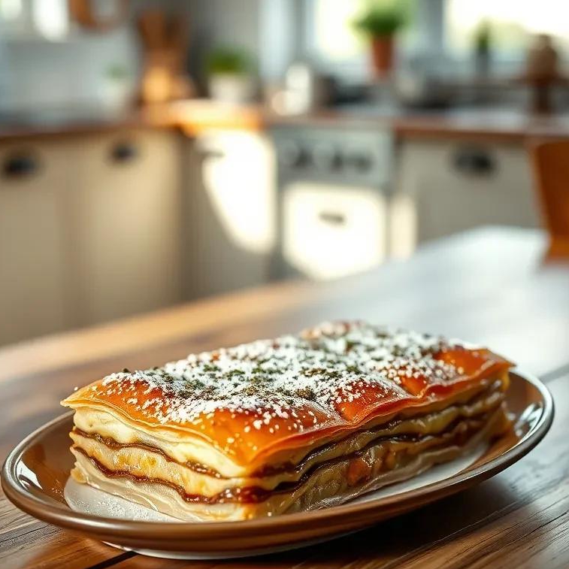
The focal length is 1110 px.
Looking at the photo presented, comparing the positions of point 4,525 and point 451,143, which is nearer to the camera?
point 4,525

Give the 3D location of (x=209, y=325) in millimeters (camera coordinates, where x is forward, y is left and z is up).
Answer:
(1324, 90, -49)

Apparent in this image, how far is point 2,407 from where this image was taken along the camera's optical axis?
3.37ft

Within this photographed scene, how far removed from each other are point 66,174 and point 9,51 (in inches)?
30.9

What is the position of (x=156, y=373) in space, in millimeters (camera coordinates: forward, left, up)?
(790, 91, -63)

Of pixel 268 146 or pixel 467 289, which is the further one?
pixel 268 146

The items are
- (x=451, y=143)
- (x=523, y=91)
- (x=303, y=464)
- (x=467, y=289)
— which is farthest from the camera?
(x=523, y=91)

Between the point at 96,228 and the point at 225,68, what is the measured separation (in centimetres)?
100

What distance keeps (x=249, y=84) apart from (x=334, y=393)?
3627 millimetres

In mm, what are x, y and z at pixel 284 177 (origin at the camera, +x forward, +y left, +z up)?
(3620, 0, 351)

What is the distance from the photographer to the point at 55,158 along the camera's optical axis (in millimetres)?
3356

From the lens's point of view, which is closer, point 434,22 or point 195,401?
point 195,401

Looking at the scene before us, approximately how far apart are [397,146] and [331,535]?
108 inches

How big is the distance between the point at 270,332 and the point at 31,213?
86.2 inches

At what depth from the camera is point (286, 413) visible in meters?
0.69

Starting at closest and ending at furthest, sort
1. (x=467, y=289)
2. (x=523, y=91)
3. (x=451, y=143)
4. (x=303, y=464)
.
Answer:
(x=303, y=464)
(x=467, y=289)
(x=451, y=143)
(x=523, y=91)

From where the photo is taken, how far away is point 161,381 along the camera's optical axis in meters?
0.76

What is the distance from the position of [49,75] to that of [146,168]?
68 cm

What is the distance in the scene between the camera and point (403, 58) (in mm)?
4166

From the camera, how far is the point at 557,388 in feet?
3.56

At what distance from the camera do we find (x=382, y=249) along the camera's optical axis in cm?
345

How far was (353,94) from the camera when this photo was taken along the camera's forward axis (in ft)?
13.8

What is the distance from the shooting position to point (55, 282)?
11.3 ft
